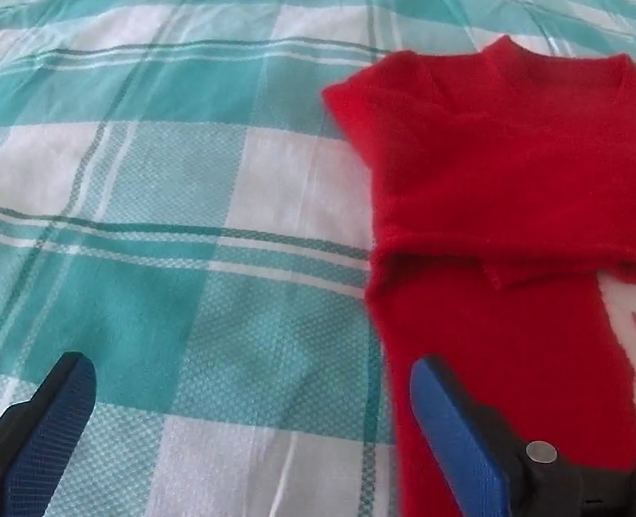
How far off is pixel [618, 347] from whoever took this picture?
=> 0.180 m
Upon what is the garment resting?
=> On a checked cloth.
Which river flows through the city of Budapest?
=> The Danube flows through Budapest.
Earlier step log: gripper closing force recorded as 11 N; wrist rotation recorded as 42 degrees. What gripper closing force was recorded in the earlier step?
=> The recorded gripper closing force was 11 N.
Quick one: the red sweater at [569, 217] or pixel [105, 387], which is farther out from the camera?
=> the red sweater at [569, 217]
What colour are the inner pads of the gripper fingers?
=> The inner pads of the gripper fingers are blue.
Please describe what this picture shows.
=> The picture shows a partly folded garment lying on a checked cloth, with two gripper fingers visible at the lower edge.
